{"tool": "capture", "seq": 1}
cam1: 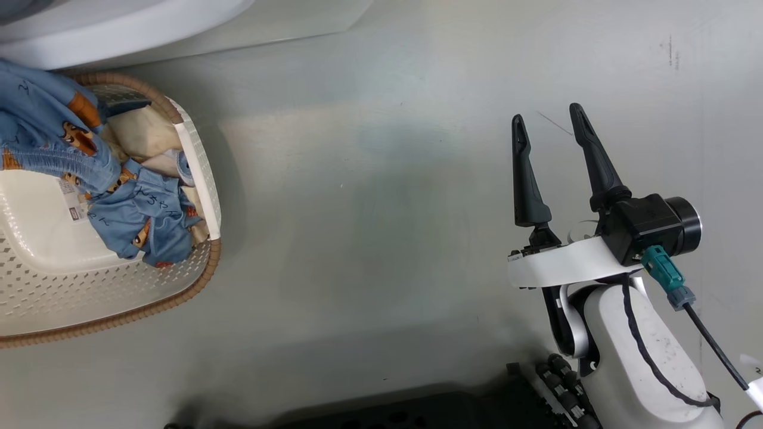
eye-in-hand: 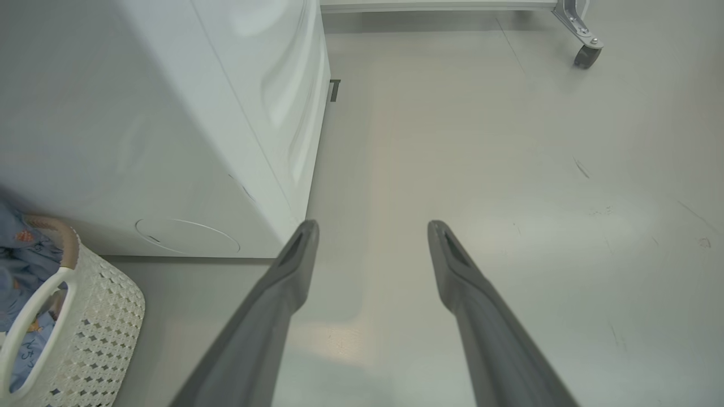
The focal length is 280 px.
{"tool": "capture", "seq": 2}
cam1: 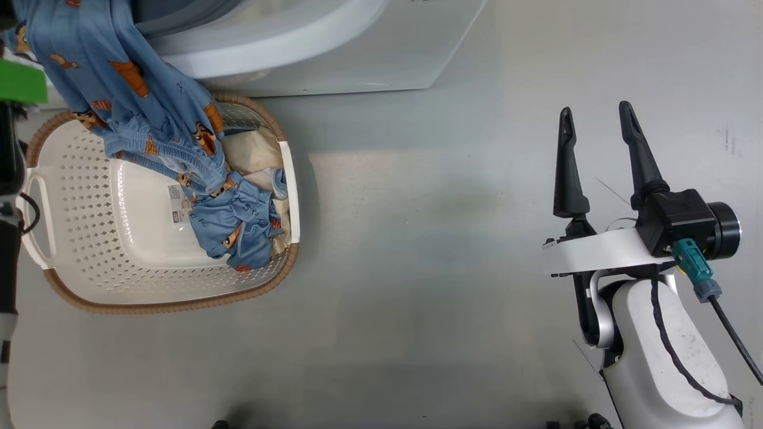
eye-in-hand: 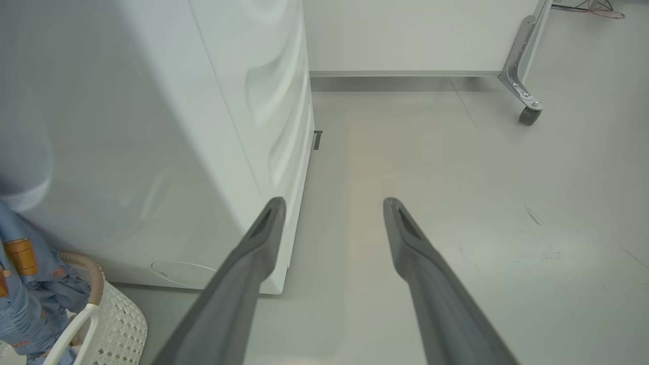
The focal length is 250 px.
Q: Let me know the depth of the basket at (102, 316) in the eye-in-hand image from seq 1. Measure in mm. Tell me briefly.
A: It's roughly 272mm from the lens.
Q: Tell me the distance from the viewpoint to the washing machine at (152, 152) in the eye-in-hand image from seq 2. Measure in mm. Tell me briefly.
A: Somewhere near 164mm.
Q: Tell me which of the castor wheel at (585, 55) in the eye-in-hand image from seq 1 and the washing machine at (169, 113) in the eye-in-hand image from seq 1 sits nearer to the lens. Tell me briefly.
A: The washing machine is closer to the camera.
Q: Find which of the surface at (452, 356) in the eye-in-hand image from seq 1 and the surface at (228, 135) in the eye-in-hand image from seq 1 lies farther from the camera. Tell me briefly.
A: The surface at (452, 356) in the eye-in-hand image from seq 1, it's more distant.
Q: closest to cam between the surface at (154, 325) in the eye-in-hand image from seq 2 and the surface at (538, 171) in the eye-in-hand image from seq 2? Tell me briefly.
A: The surface at (154, 325) in the eye-in-hand image from seq 2 is the nearer one.
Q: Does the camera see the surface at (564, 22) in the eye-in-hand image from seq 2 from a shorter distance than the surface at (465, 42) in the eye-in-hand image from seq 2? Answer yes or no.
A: no
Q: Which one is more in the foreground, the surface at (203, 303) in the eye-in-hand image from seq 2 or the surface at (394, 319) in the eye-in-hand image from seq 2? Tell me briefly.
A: Looks like the surface at (203, 303) in the eye-in-hand image from seq 2.
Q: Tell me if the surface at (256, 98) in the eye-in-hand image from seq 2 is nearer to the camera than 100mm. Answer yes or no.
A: no
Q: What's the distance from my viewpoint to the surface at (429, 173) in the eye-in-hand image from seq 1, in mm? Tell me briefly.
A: About 463mm from the camera.
